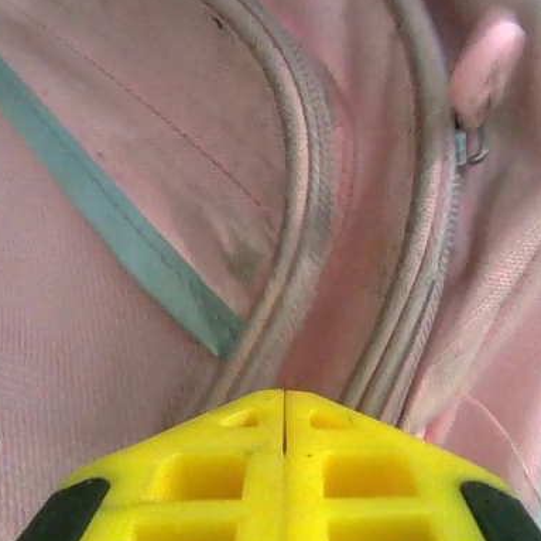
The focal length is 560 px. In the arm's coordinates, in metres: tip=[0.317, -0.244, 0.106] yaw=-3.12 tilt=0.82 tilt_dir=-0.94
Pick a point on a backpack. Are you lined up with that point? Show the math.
Backpack: pixel (34, 232)
Spot straight below the gripper: (343, 405)
Error right in the picture: about -0.084 m
Error up in the picture: about 0.041 m
Picture right, in the arm's axes = (cos(yaw), sin(yaw)) = (cos(-3.12), sin(-3.12)) = (-1.000, -0.022)
Picture up, in the arm's axes = (-sin(yaw), cos(yaw)) = (0.022, -1.000)
Move = error right * picture right + error up * picture up = -0.084 * (-1.000, -0.022) + 0.041 * (0.022, -1.000) = (0.085, -0.039) m
Goal = tip + move = (0.317, -0.244) + (0.085, -0.039) = (0.402, -0.283) m
Distance to move = sqrt(0.085^2 + (-0.039)^2) = 0.094 m
Lined up (within 0.02 m)? 0.094 >= 0.02, so no
